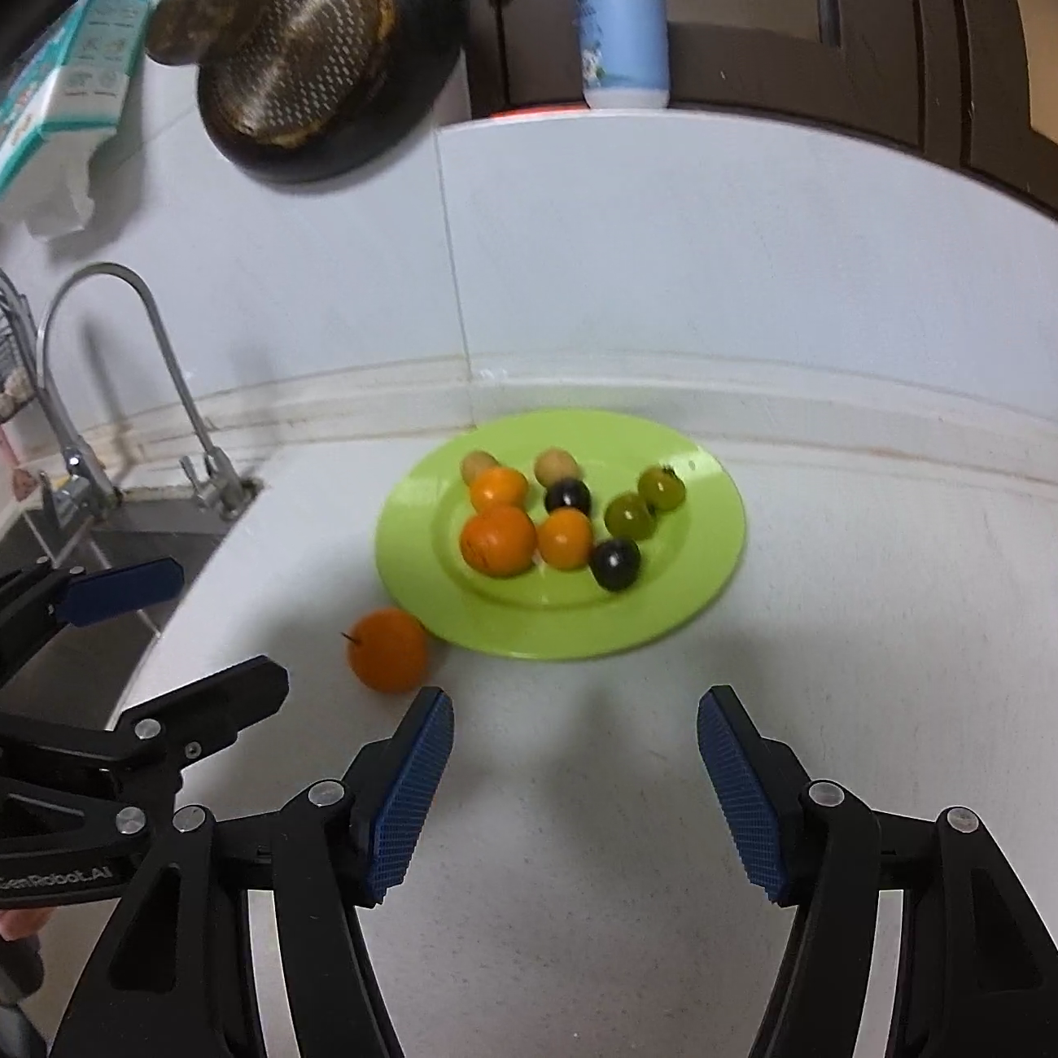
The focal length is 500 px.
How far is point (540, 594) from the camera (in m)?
0.262
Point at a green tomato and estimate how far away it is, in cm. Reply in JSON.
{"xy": [660, 487], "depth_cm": 28.8}
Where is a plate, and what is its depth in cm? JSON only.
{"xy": [548, 615], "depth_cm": 24.5}
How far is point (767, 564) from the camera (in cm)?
27.6
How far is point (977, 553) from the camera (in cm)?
27.1
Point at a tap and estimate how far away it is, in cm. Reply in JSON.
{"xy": [222, 490], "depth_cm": 35.3}
